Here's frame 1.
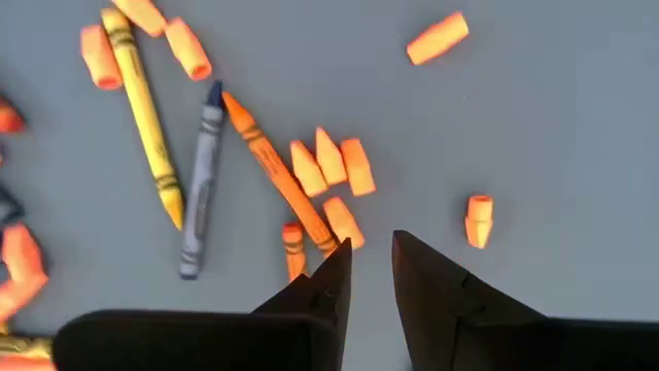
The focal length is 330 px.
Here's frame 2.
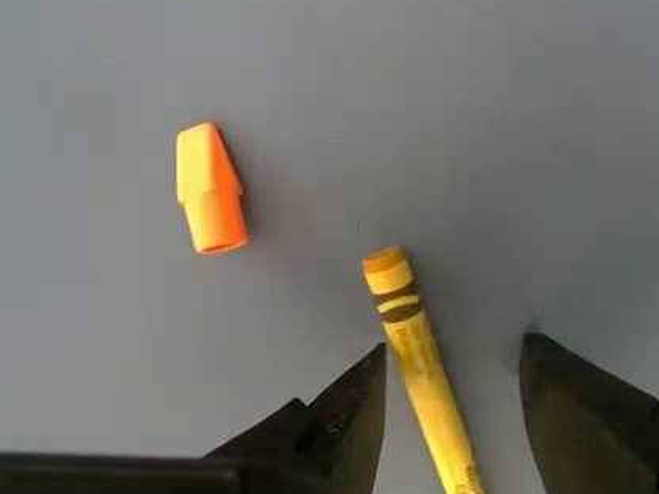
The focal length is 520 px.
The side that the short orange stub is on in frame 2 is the left.
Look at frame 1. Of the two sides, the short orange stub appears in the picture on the right.
